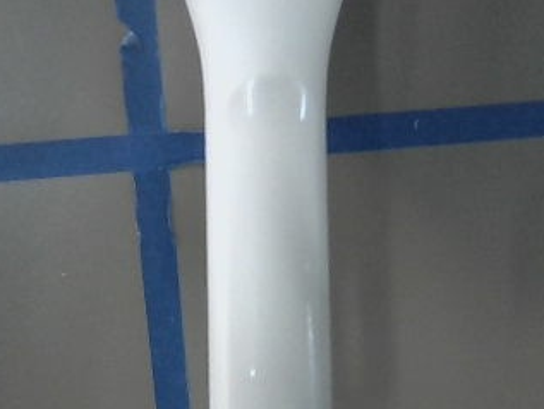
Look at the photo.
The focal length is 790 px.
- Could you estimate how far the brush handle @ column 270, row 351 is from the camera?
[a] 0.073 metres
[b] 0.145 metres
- b
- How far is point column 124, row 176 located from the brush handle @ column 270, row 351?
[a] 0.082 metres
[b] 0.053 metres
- a
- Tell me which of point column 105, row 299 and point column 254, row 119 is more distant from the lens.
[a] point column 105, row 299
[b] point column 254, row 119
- a
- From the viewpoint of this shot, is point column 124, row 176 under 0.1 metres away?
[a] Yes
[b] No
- b
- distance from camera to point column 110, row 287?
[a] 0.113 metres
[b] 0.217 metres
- b
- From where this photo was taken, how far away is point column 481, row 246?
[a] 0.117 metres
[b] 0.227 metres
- b
